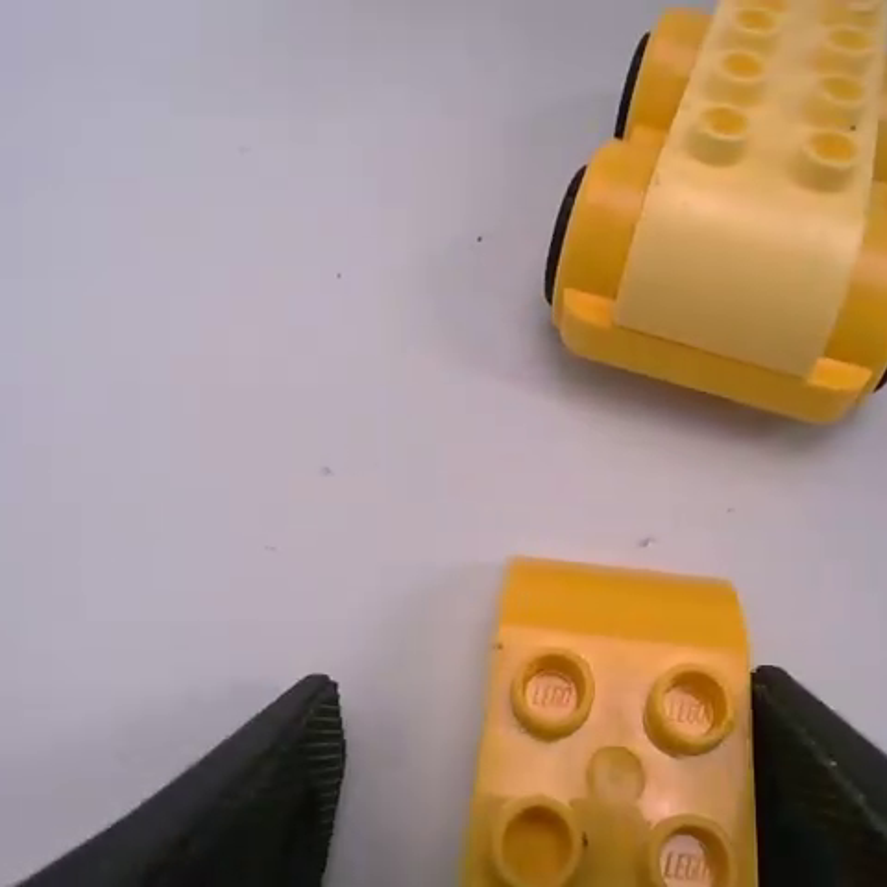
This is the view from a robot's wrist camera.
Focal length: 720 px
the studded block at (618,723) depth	85 mm
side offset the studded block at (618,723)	right 9 mm
